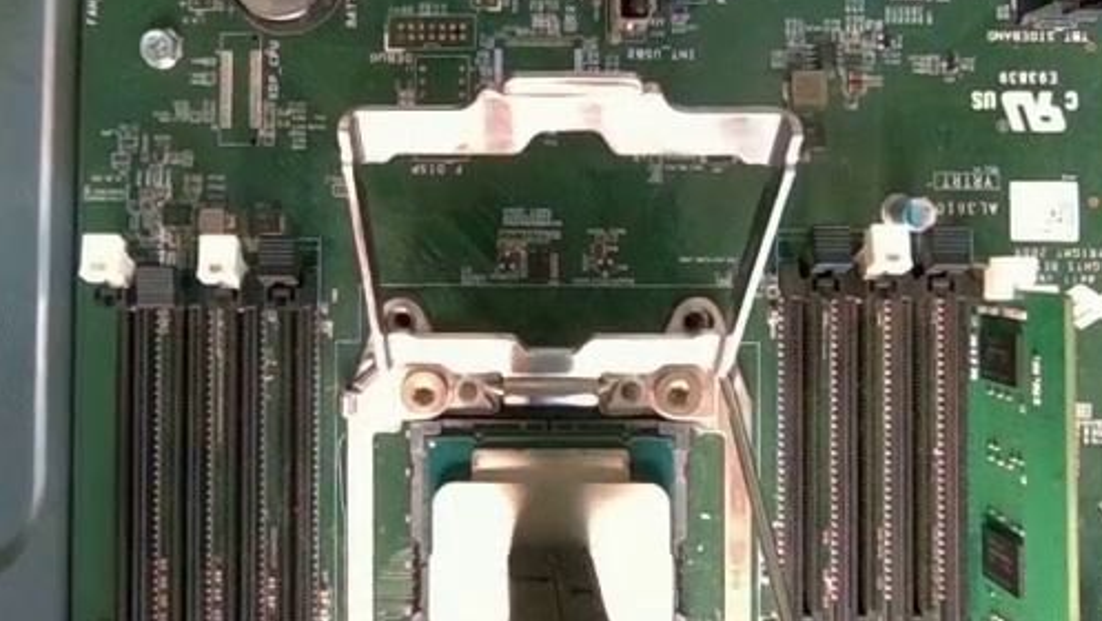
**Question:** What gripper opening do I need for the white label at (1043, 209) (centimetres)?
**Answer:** 1.3 cm

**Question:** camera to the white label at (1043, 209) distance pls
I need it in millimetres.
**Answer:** 165 mm

